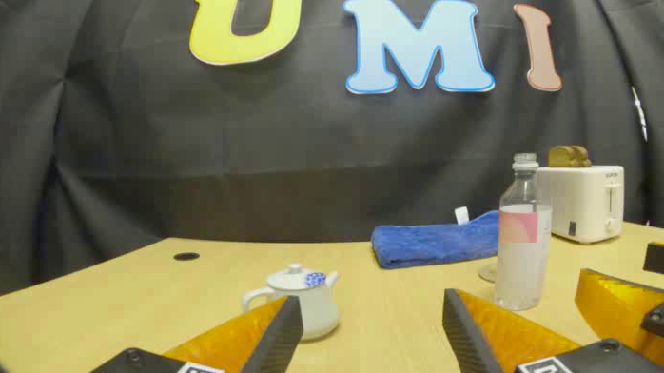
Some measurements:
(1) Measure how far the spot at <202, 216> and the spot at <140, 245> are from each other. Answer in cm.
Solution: 24.4 cm
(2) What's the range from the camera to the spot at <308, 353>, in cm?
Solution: 27.1 cm
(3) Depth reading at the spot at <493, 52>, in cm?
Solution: 63.9 cm
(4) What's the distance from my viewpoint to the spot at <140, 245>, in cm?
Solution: 74.4 cm
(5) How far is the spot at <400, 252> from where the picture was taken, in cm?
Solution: 51.8 cm
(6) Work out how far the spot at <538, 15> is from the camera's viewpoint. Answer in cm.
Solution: 61.3 cm
